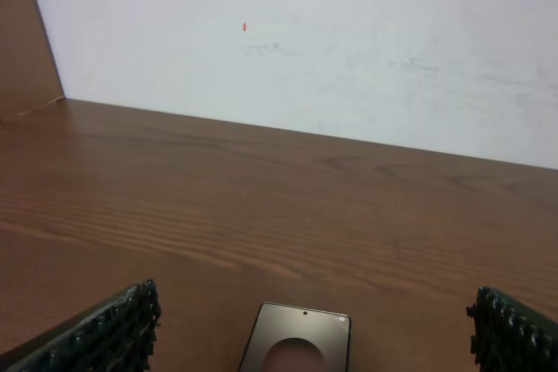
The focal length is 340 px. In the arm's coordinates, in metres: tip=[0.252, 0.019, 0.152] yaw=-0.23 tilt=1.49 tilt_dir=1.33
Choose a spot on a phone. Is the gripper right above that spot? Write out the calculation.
Phone: pixel (298, 336)
Where the gripper would land: below the image
Gap right in the image ≈ 0.000 m
Gap up in the image ≈ 0.098 m
Image right, in the arm's axes = (cos(yaw), sin(yaw)) = (cos(-0.23), sin(-0.23)) = (0.974, -0.228)
Image up, in the arm's axes = (-sin(yaw), cos(yaw)) = (0.228, 0.974)
Move = gap right × image right + gap up × image up = 0.000 × (0.974, -0.228) + 0.098 × (0.228, 0.974) = (0.022, 0.095) m
Goal = tip + move = (0.252, 0.019) + (0.022, 0.095) = (0.274, 0.114) m
Length of the move = √(0.022² + 0.095²) = 0.098 m
Lined up (within 0.02 m)? 0.098 ≥ 0.02, so no
